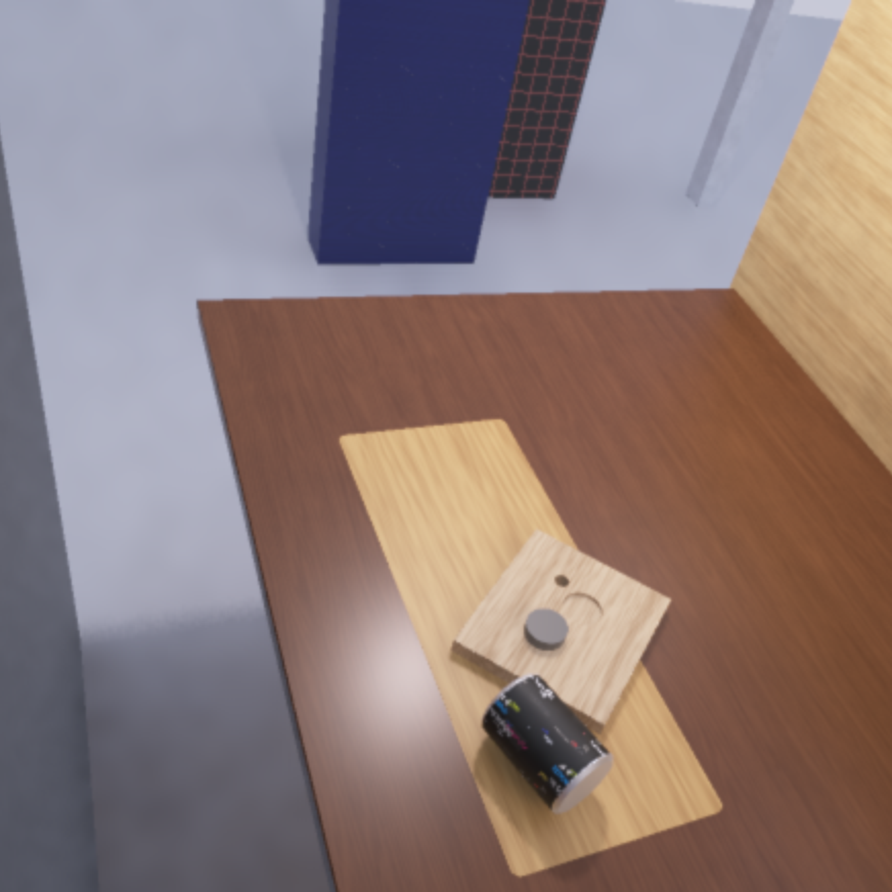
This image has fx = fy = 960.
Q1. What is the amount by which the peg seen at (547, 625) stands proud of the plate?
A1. 0.013m

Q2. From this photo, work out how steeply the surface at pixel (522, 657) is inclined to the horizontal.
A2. 0°

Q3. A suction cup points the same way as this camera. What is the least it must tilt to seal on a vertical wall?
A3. 41°

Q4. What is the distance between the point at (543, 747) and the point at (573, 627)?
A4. 0.192m

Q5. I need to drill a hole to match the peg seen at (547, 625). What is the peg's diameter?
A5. 0.045m

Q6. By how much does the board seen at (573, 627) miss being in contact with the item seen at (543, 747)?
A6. 0.014m

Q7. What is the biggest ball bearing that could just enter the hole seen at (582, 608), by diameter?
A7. 0.045m

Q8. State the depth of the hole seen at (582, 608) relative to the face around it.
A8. 0.006m

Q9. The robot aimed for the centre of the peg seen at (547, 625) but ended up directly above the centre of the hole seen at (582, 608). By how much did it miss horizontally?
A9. 0.060m

